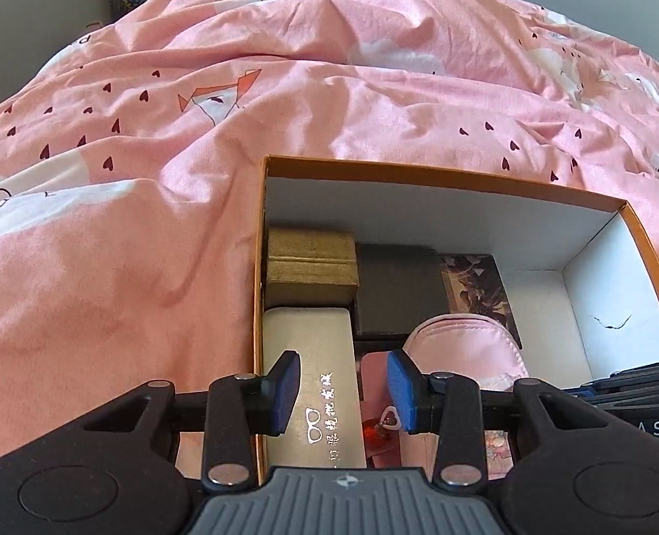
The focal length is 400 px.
the pink quilt at <185, 150> camera depth: 0.32 m
depth at the orange-rimmed cardboard box at <450, 179>: 0.24 m
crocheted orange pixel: Not in view
pixel <646, 418> observed depth: 0.10 m
pixel <515, 350>–pixel <65, 387> distance: 0.25 m
Distance (the pouch at <460, 341>, pixel <37, 125>): 0.41 m
